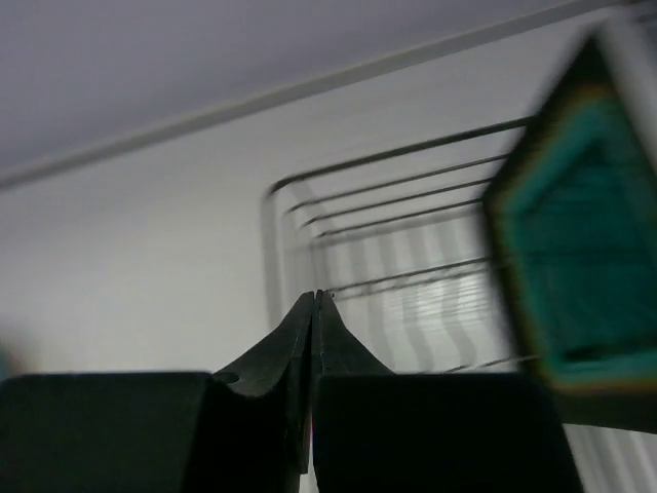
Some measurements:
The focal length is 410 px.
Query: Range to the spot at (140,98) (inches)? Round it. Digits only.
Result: 20
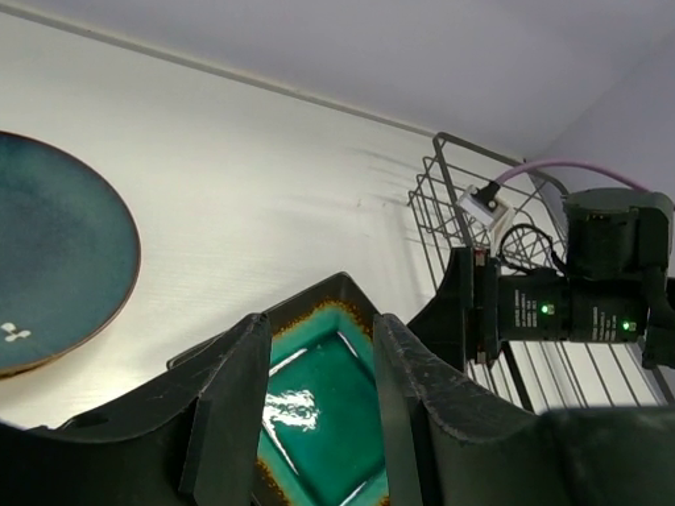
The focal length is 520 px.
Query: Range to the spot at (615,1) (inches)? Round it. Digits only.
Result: 31
